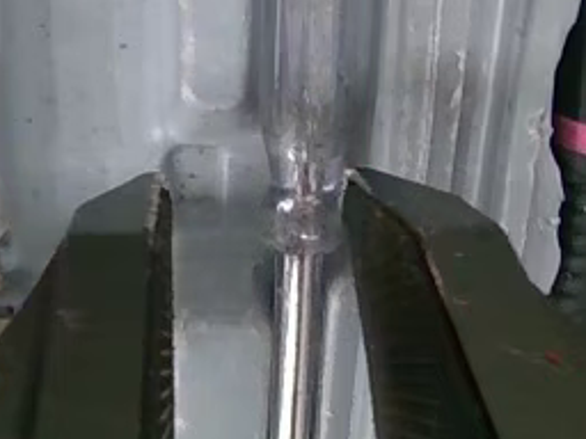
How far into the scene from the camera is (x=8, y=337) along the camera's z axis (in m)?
0.07

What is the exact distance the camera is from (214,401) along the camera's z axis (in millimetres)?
132

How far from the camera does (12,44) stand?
11.3cm

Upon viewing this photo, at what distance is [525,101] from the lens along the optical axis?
4.46 inches

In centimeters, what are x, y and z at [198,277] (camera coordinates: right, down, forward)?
(-1.3, 0.8, 12.6)

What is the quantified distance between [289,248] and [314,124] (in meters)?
0.02

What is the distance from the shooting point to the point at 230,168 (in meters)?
0.12

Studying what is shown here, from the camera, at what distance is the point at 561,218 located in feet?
0.40

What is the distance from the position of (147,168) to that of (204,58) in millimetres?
17

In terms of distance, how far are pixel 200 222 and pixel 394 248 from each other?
0.148 feet

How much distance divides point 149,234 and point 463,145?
0.05 meters

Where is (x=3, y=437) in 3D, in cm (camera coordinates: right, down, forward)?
(-2.0, 1.5, 6.2)

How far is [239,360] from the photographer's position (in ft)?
0.43

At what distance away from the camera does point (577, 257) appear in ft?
0.41

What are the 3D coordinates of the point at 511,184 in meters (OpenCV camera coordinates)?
(0.027, -0.005, 0.118)

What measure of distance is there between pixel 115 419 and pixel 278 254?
0.06 m

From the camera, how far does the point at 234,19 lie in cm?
11.3

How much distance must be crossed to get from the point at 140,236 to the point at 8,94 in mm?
46
